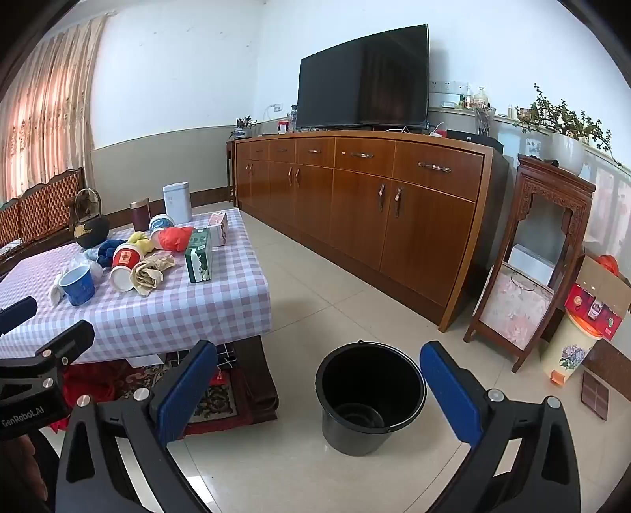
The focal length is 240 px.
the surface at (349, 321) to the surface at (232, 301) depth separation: 24.8 in
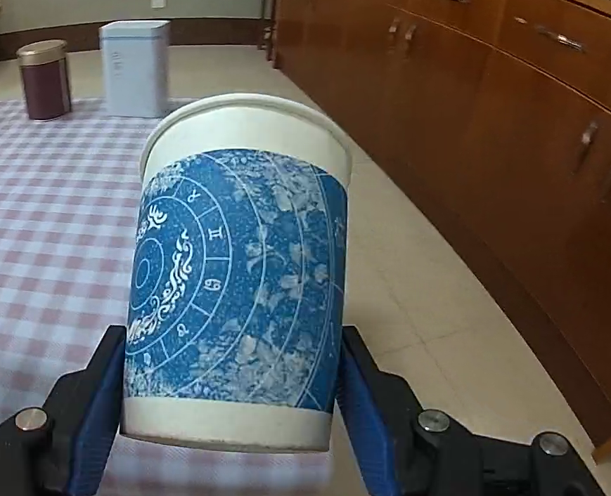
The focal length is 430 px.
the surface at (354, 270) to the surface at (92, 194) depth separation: 26.9 in
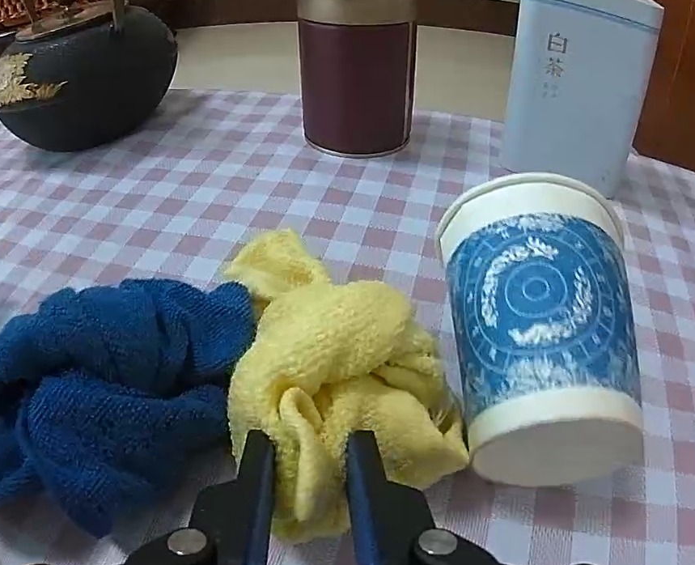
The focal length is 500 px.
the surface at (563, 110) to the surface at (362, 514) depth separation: 6.5 in
